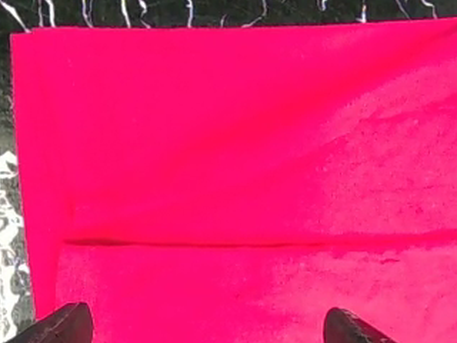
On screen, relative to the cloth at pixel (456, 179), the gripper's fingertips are lower.
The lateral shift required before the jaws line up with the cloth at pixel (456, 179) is 15.9 cm to the right.
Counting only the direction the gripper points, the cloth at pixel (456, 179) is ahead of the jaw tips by 18.8 cm.
